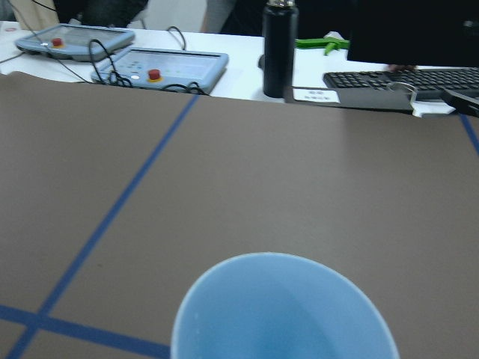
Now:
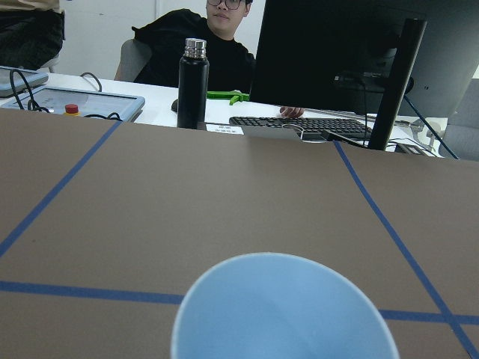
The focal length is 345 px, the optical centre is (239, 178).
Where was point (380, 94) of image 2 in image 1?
out of view
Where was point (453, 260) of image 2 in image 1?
out of view
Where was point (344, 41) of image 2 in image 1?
out of view
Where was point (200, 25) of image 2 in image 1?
out of view
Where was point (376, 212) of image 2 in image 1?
out of view
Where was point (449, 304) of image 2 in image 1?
out of view
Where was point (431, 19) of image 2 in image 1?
out of view
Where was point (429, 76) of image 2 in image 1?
out of view
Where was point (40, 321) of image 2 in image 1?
out of view
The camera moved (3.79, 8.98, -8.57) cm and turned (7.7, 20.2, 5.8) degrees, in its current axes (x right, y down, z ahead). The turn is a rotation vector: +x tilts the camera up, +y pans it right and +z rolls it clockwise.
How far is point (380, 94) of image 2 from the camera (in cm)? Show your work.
Match in image 1: out of view, so can't triangulate
Depth by eye: about 73.9 cm
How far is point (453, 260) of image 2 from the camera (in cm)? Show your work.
Match in image 1: out of view, so can't triangulate
Depth by eye: about 37.6 cm
